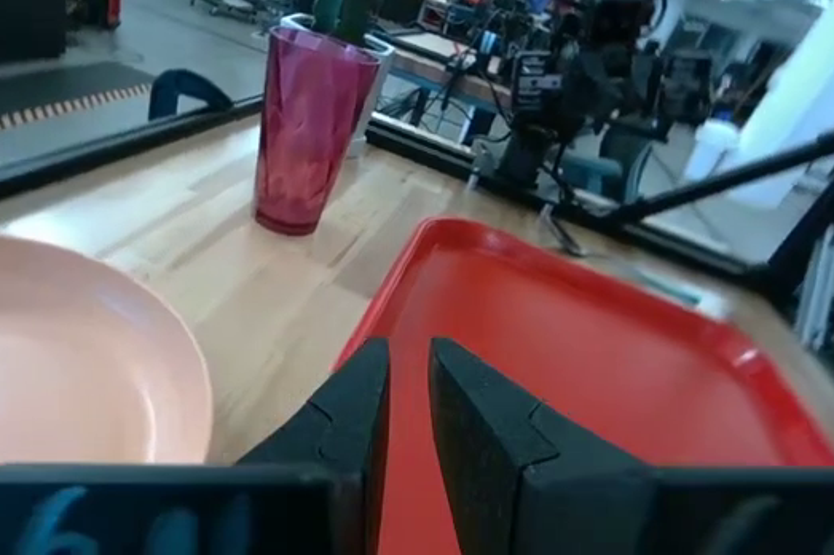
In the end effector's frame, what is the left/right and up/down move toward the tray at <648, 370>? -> Right by 22.9 cm, down by 17.3 cm.
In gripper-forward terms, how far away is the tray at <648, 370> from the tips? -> Approximately 28.9 cm.
